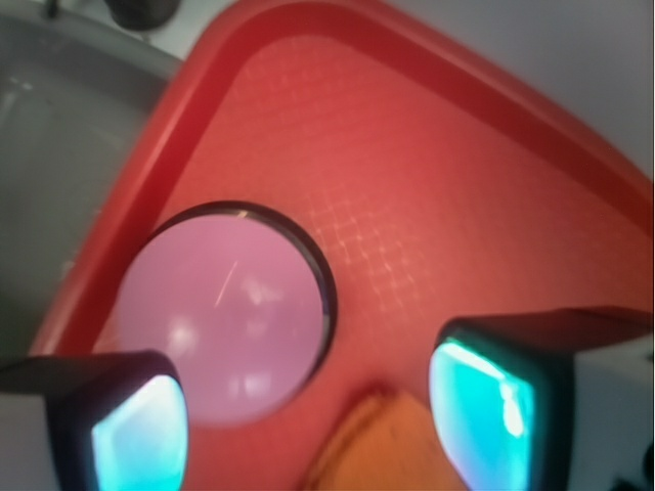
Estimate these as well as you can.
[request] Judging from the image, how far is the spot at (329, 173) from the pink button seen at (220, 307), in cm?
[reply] 7.4 cm.
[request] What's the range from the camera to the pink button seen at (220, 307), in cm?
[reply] 11.1 cm.
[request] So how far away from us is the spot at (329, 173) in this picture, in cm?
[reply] 14.7 cm.
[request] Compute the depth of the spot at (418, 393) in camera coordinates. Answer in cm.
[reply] 14.8 cm.
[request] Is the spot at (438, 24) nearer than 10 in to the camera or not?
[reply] Yep.
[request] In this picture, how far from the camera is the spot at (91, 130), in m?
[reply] 0.192 m.
